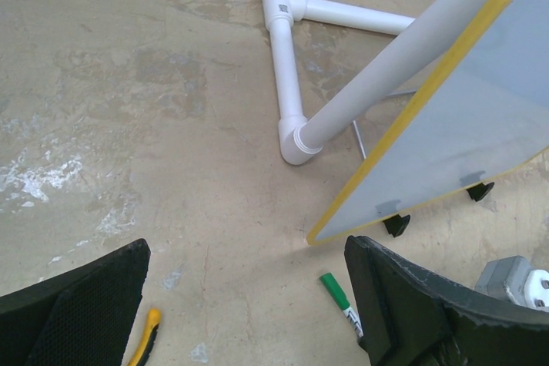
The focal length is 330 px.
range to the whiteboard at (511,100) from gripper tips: 0.20 m
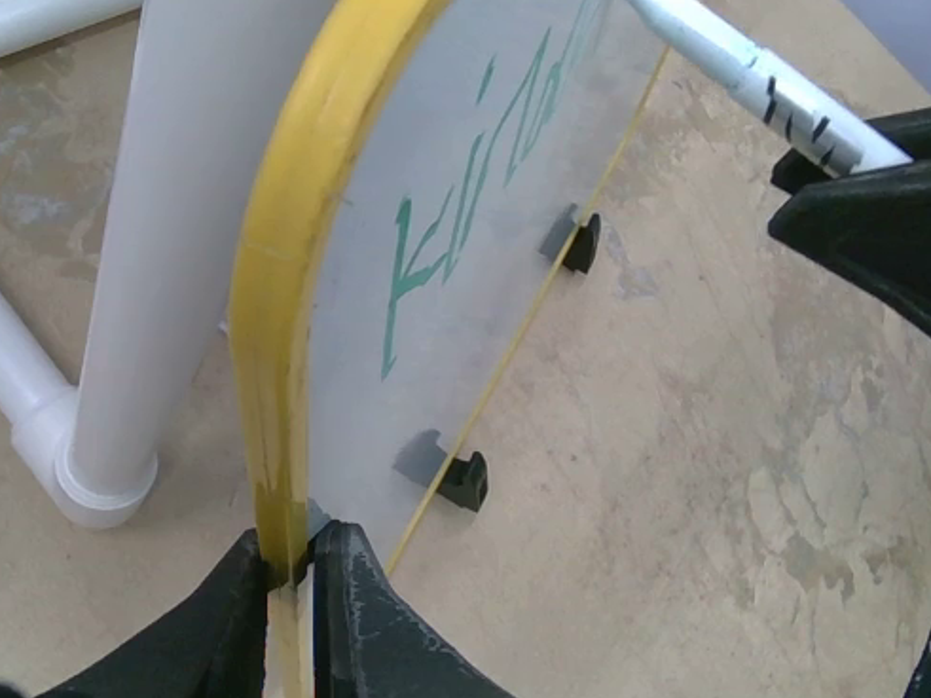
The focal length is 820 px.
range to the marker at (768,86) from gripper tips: 0.12 m
